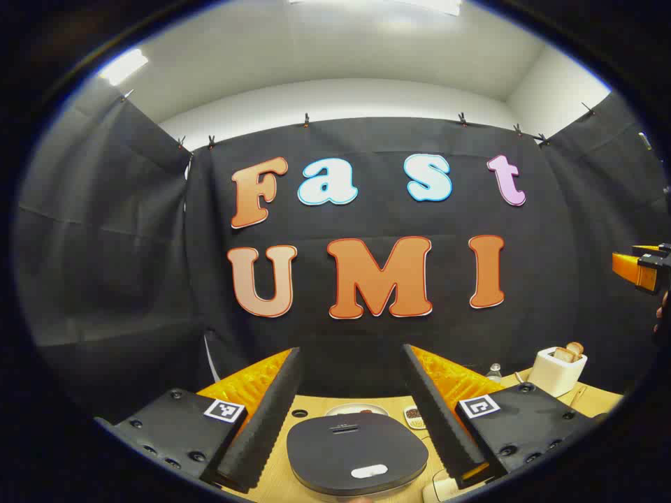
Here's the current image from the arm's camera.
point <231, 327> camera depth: 78.6 cm.
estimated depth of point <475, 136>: 66.5 cm.
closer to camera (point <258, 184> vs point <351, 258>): Point <351, 258>.
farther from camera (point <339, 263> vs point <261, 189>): Point <261, 189>.
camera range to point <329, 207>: 72.5 cm.
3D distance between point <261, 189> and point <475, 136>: 89.2 cm.
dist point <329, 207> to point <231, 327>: 65.1 cm.
